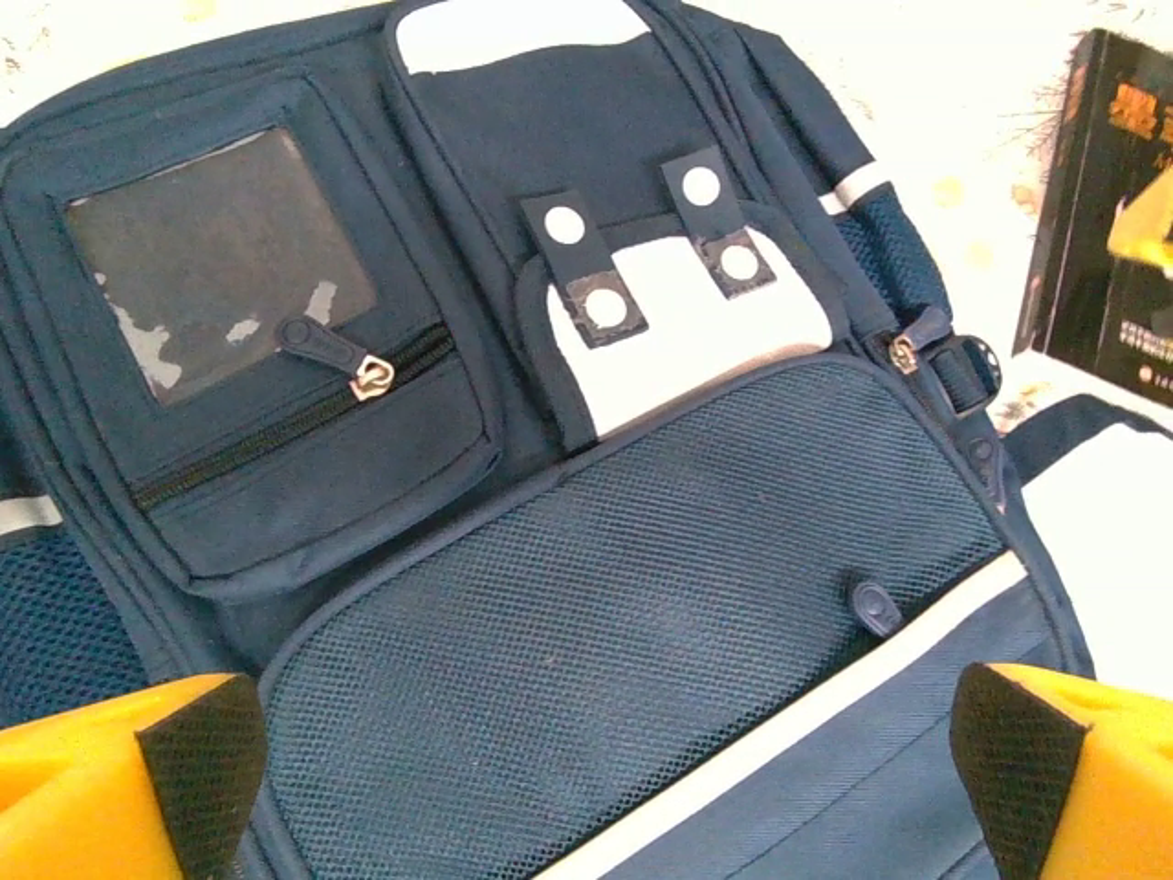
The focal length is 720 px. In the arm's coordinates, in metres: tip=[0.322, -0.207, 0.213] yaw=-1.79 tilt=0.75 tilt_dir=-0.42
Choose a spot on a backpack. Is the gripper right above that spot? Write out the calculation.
Backpack: pixel (624, 626)
Going straight down, the gripper lands at: (530, 673)
Error right in the picture ≈ 0.028 m
Error up in the picture ≈ 0.012 m
Picture right, in the arm's axes = (cos(yaw), sin(yaw)) = (cos(-1.79), sin(-1.79)) = (-0.217, -0.976)
Picture up, in the arm's axes = (-sin(yaw), cos(yaw)) = (0.976, -0.217)
Move = error right × picture right + error up × picture up = 0.028 × (-0.217, -0.976) + 0.012 × (0.976, -0.217) = (0.006, -0.030) m
Target = tip + move = (0.322, -0.207) + (0.006, -0.030) = (0.328, -0.237) m
Distance to move = √(0.006² + (-0.030)²) = 0.031 m
Lined up (within 0.02 m)? 0.031 ≥ 0.02, so no
